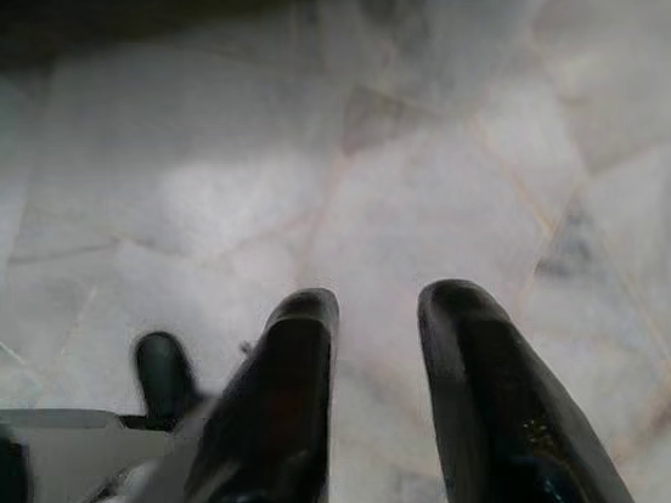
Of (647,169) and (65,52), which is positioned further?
(65,52)

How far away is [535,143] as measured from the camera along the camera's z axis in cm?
65.5

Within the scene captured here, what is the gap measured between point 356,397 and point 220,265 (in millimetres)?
248

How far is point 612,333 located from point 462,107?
0.358m

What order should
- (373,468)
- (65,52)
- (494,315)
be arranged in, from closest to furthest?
(494,315) < (373,468) < (65,52)

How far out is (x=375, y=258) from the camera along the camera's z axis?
0.645 metres

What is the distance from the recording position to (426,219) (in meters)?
0.648

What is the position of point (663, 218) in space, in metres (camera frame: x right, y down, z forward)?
(0.434, -0.044, 0.644)

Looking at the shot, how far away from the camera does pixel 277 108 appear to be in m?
0.663

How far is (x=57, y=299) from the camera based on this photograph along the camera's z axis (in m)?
0.654

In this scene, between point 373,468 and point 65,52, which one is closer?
point 373,468

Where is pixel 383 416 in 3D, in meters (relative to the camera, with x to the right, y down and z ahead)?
(0.062, 0.214, 0.632)

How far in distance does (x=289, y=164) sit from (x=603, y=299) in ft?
1.480

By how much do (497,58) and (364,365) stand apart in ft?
1.469

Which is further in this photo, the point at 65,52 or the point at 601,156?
the point at 65,52

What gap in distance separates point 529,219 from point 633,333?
7.99 inches

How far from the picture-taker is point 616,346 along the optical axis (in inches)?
25.08

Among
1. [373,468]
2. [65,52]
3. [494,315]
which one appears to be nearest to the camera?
[494,315]

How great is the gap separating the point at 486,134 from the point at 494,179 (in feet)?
0.201

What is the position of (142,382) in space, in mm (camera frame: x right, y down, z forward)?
(-240, 163, 610)

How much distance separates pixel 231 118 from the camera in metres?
0.666

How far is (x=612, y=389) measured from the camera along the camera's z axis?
2.080ft

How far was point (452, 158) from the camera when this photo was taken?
65.4cm
